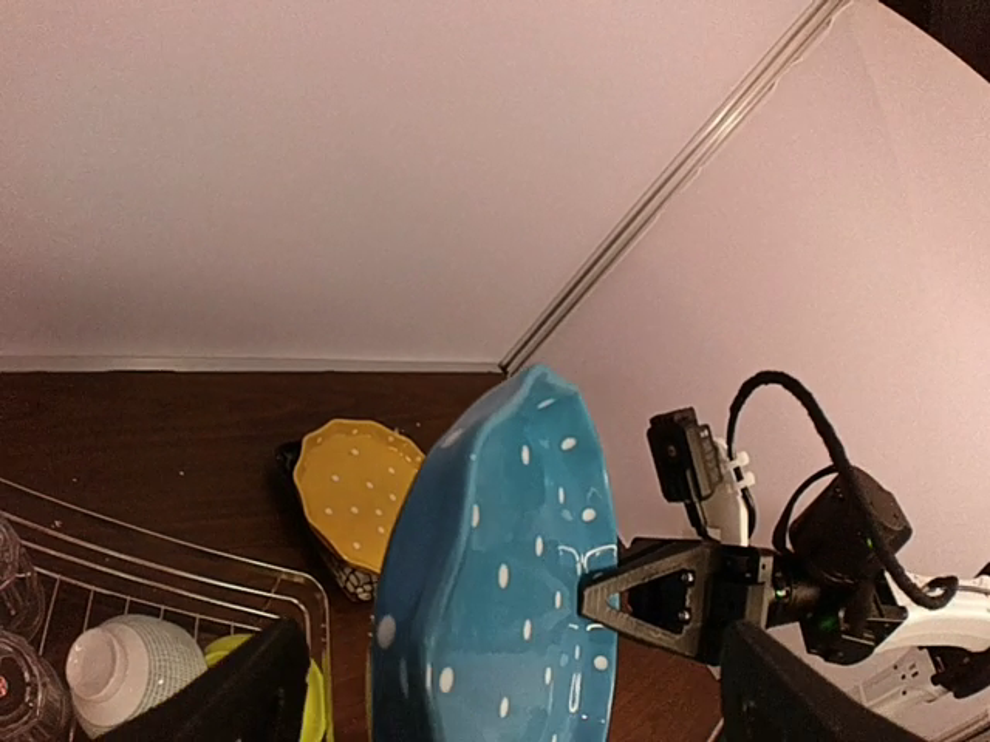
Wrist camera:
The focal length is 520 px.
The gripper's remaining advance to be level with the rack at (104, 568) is 7 in.
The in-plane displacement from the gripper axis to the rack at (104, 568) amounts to 13 in to the left and 7 in down.
